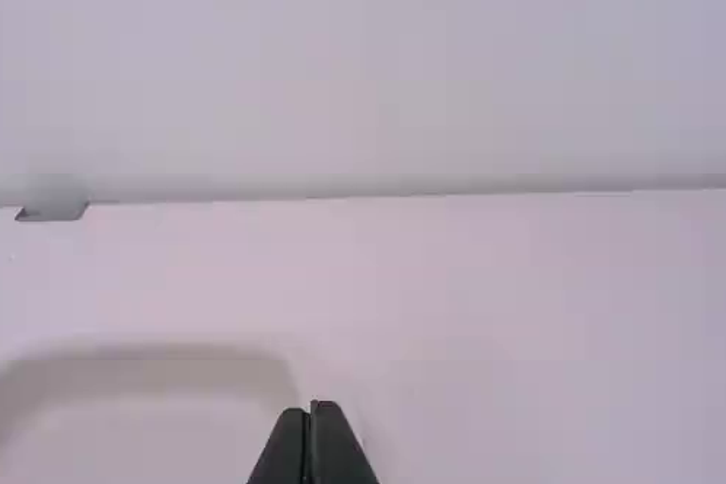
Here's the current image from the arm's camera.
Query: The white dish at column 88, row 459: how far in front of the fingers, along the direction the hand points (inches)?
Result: Approximately 6.1 inches
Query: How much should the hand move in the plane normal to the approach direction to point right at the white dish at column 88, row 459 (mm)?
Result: 123 millimeters to the left, 181 millimeters down
